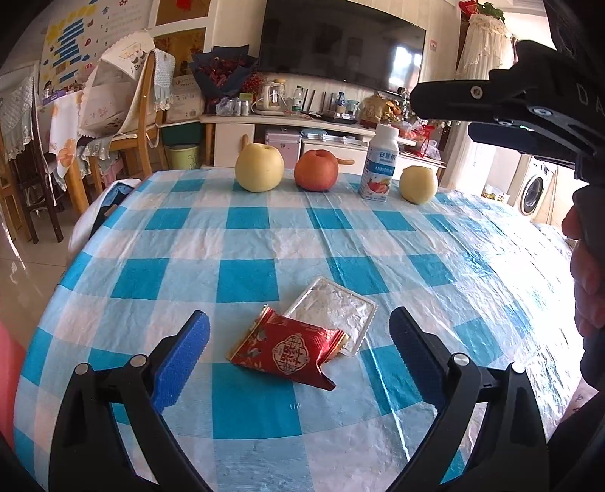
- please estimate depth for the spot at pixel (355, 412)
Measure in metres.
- ~0.123 meters.
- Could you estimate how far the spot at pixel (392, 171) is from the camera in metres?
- ~0.360 meters.
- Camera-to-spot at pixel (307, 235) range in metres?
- ~0.279 meters.
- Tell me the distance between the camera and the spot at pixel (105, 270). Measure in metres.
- ~0.184 meters.
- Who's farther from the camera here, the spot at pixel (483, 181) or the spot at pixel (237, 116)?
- The spot at pixel (483, 181).
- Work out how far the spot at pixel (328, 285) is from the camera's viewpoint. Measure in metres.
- ~0.206 meters.
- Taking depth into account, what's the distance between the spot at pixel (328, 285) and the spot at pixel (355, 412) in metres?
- ~0.113 meters.
